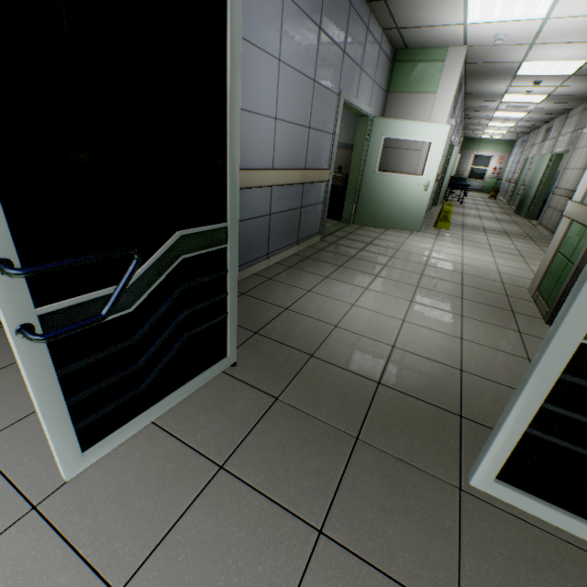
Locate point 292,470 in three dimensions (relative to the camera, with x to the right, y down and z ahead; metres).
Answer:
(-0.01, 0.83, 1.38)

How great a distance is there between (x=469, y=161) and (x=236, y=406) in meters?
24.3

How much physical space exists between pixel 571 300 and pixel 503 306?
107 inches

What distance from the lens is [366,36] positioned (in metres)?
4.42

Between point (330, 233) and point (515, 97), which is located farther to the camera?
point (515, 97)

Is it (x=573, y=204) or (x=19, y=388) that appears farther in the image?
(x=573, y=204)

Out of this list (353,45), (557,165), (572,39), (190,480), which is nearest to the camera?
(190,480)

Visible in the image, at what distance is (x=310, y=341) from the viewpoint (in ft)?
7.63

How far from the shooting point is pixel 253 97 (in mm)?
2654

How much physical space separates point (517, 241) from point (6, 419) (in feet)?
27.8

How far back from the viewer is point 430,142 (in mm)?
5676

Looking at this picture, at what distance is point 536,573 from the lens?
1107 millimetres

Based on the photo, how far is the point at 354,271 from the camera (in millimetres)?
3873

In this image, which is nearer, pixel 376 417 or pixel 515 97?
pixel 376 417

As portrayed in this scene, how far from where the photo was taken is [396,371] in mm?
2094

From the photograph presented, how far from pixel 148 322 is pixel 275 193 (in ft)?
8.26

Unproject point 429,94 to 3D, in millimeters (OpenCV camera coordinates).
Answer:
(2634, -3840, 5676)

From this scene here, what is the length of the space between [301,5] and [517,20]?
3511mm

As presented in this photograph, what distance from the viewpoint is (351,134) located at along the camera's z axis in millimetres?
6520

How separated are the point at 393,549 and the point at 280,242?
128 inches

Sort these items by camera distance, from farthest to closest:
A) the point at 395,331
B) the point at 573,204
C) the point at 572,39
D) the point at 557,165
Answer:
1. the point at 557,165
2. the point at 572,39
3. the point at 573,204
4. the point at 395,331

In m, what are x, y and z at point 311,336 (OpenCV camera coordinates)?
(0.15, 0.35, 2.40)

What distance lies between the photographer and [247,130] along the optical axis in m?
2.70
